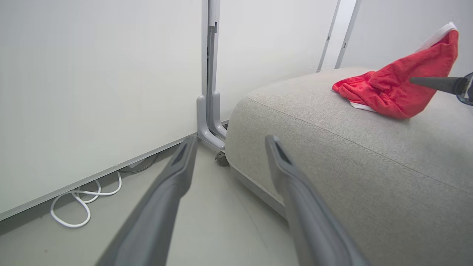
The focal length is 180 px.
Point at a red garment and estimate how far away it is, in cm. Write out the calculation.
Position in the image: (380, 89)
Endpoints: (395, 61), (419, 112)
Size in pixels = √((419 - 395)² + (112 - 61)²) = 56 px
True size ≈ 10.9 cm
Distance = focal length × true size / size in pixels = 180 × 10.9 / 56 = 35.0 cm
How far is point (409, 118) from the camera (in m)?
0.36
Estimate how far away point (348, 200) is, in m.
0.32
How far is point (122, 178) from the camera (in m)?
0.63
